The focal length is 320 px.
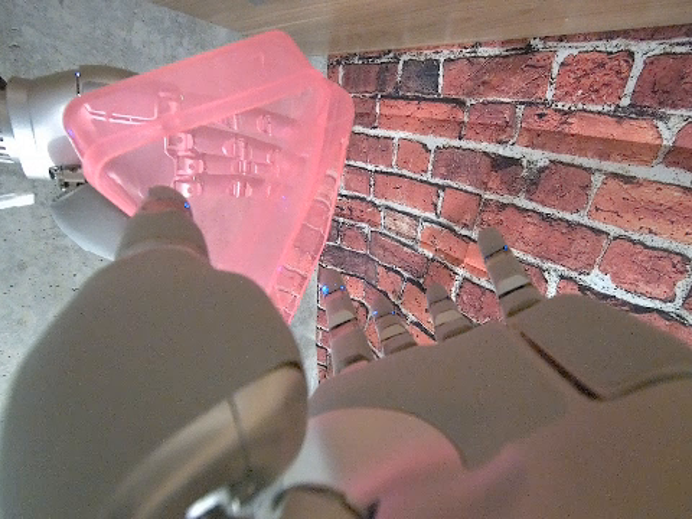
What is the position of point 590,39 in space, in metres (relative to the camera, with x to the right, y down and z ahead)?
(0.322, -0.265, 0.412)

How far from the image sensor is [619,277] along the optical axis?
419mm

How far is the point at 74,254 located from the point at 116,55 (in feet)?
1.243

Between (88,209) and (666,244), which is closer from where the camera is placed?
(88,209)

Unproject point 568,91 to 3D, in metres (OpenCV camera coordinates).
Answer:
(0.314, -0.217, 0.441)

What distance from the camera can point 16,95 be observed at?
9.16 inches

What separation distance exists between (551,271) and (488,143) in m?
0.223

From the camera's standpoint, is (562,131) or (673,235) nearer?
(673,235)

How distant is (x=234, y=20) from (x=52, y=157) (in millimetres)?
523

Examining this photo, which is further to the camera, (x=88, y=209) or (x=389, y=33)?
(x=389, y=33)

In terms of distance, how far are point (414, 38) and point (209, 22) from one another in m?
0.426

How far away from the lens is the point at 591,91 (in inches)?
16.54

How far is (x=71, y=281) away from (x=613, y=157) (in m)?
1.013

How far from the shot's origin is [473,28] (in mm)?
459

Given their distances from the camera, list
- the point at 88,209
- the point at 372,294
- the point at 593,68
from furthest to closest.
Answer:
the point at 372,294 → the point at 593,68 → the point at 88,209

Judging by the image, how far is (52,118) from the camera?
0.776 feet

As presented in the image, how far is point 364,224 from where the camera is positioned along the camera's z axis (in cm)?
81.8

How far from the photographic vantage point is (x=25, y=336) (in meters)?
0.705

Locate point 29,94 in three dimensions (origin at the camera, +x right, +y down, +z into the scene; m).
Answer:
(-0.216, -0.104, 0.235)

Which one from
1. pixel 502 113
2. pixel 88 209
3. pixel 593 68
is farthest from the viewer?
pixel 502 113

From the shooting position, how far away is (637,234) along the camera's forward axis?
39.8 cm

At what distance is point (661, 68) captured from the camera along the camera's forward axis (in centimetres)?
36.5

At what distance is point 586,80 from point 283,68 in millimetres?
452
